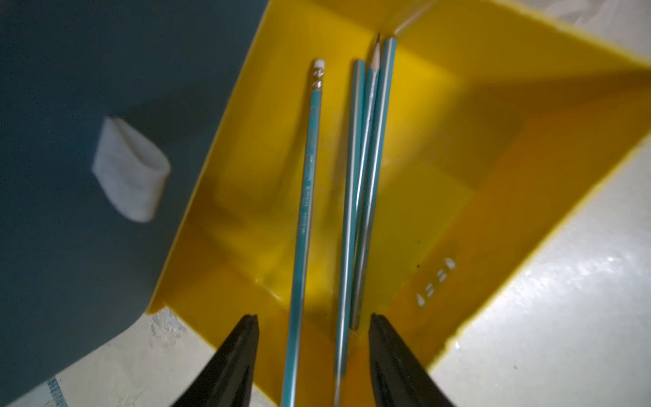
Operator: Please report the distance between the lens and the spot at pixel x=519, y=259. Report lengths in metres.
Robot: I'd say 0.072 metres.
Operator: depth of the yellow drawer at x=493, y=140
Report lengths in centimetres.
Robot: Estimated at 12.0 centimetres.
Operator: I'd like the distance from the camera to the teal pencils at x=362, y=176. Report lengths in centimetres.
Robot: Looks like 13.5 centimetres.
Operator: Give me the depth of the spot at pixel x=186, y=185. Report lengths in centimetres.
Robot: Somewhere near 8.3 centimetres.
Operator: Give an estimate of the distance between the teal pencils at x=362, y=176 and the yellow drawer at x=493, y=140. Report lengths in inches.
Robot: Just about 2.8 inches.
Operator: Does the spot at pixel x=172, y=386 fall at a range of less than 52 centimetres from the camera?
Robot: Yes.
